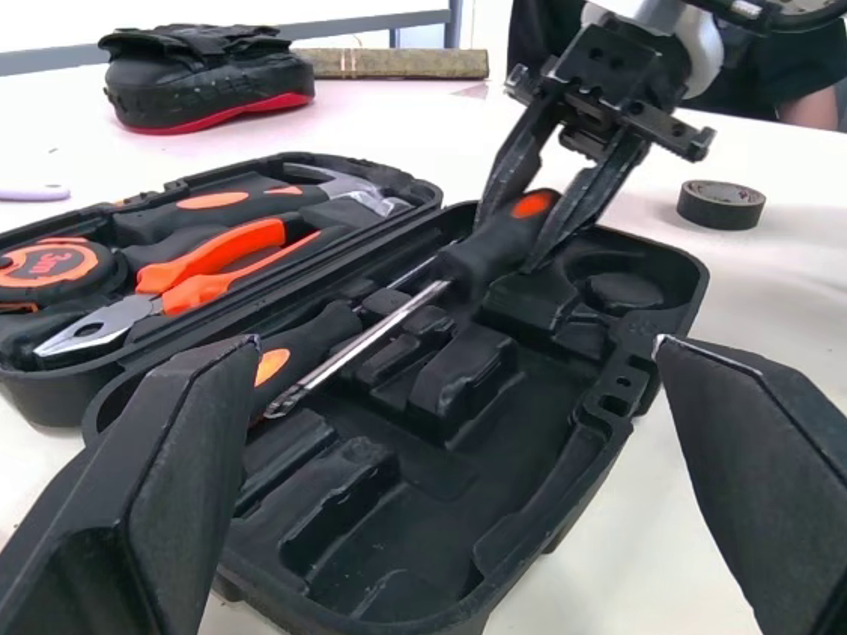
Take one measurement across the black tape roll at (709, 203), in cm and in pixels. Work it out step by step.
True size ≈ 5.0 cm
Edge pixels: (678, 197), (759, 213)
Apparent size = √((759 - 678)² + (213 - 197)²) = 83 px
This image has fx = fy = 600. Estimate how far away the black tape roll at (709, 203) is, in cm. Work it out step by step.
Distance from the camera = focal length × true size / apparent size = 600 × 5.0 / 83 = 36.1 cm
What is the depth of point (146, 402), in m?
0.07
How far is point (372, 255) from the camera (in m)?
0.27
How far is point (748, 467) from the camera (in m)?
0.08
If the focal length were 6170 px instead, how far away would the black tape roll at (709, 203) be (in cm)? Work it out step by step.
Distance from the camera = focal length × true size / apparent size = 6170 × 5.0 / 83 = 371.7 cm
